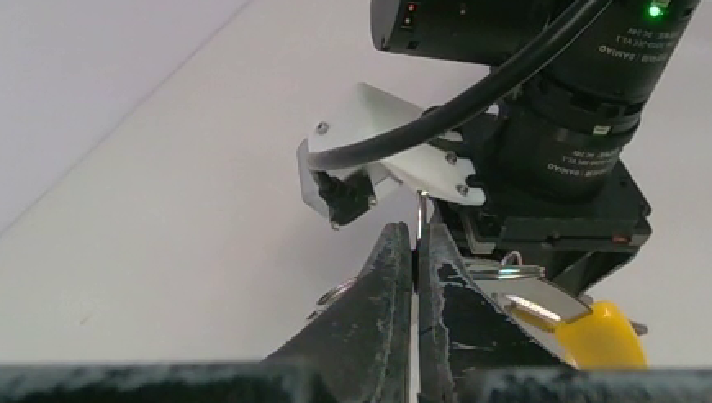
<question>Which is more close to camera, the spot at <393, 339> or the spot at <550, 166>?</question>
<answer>the spot at <393, 339></answer>
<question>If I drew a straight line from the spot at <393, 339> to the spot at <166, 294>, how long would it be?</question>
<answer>468 millimeters</answer>
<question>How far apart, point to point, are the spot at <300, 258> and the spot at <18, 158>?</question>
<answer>316 millimeters</answer>
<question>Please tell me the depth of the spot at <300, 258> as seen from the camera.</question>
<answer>504 millimeters</answer>
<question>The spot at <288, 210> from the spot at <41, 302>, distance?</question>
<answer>209 millimeters</answer>
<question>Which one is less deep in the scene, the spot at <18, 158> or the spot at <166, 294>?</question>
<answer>the spot at <166, 294></answer>
